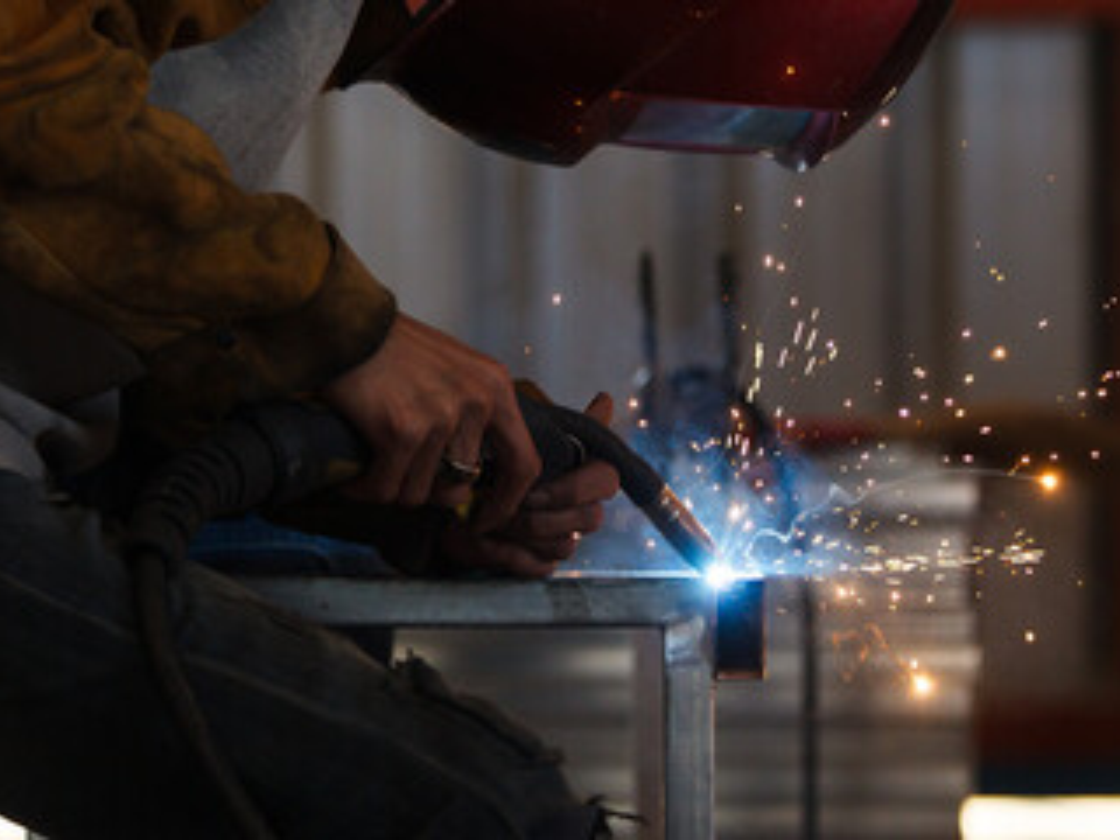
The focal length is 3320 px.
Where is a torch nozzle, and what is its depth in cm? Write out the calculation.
Location: (631, 481)
Opposite edges: (523, 400), (712, 554)
Span in pixels = sqrt((712 - 523)^2 + (554 - 400)^2) = 244 px
Actual span ≈ 12.0 cm
Depth = focal length * actual span / span in pixels = 3320 * 12.0 / 244 = 163.3 cm
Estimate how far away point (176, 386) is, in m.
1.435
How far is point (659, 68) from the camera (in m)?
1.667
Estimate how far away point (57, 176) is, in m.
1.320
